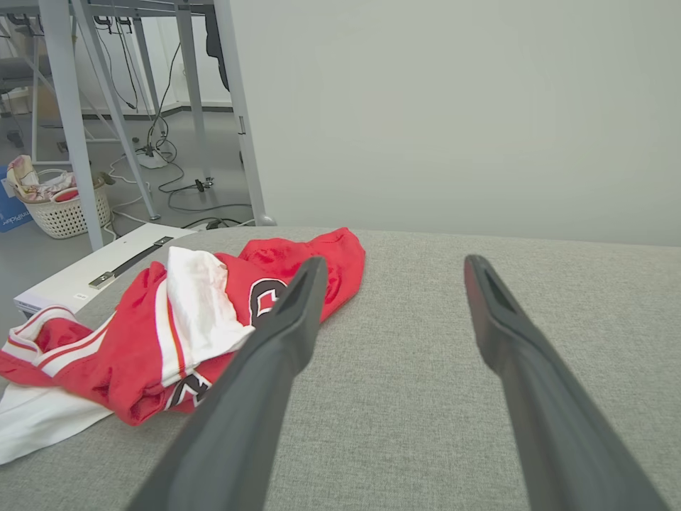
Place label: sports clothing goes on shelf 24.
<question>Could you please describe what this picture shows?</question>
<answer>A gripper's two dark grey fingers reach over a grey fabric surface with a crumpled red and white garment on it, while a basket, metal legs and cables are visible on the floor behind.</answer>
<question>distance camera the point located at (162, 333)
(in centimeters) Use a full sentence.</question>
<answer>The point located at (162, 333) has a depth from the camera of 25.6 centimeters.</answer>
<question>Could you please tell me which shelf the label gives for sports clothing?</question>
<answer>Shelf 24.</answer>
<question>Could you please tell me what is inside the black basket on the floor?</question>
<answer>The basket on the floor is actually white or cream, not black, and it holds some crumpled cloth.</answer>
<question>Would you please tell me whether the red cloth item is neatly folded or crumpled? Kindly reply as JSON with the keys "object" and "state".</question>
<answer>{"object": "red cloth item", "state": "crumpled"}</answer>
